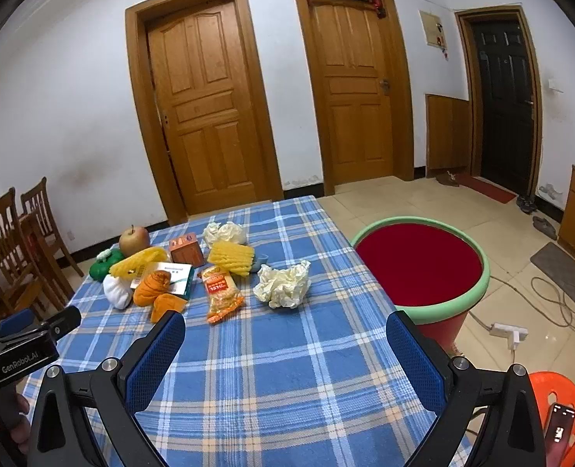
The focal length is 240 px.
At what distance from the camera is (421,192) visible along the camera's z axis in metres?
1.849

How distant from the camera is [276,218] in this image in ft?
1.560

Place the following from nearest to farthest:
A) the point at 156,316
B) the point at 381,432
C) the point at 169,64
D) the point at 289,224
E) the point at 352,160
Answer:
1. the point at 381,432
2. the point at 156,316
3. the point at 289,224
4. the point at 169,64
5. the point at 352,160

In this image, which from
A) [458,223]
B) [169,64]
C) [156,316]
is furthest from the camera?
[169,64]

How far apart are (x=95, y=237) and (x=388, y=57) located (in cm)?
318.1

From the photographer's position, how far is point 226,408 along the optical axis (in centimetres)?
16.0

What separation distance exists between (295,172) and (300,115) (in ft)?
1.516

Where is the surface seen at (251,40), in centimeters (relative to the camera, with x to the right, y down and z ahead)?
(-25.9, -140.9, 130.7)

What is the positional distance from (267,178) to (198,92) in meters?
0.955

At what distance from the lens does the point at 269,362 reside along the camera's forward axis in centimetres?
20.1

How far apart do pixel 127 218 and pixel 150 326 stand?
6.197 feet

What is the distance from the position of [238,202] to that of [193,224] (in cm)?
161.4

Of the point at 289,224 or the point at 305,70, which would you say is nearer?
the point at 289,224

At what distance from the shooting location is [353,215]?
1.643 m

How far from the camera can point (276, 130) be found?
1687 mm

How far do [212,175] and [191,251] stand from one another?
5.871 feet

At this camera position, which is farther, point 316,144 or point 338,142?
point 338,142

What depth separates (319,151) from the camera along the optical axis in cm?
183.3

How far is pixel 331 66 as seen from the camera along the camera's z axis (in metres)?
1.686

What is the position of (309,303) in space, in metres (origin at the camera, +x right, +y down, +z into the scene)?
(0.025, 0.079, 0.262)

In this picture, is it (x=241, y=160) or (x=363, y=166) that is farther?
(x=363, y=166)

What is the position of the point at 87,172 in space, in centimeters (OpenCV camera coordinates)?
(-166.4, -52.6, 142.8)

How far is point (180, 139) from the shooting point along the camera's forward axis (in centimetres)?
179.2
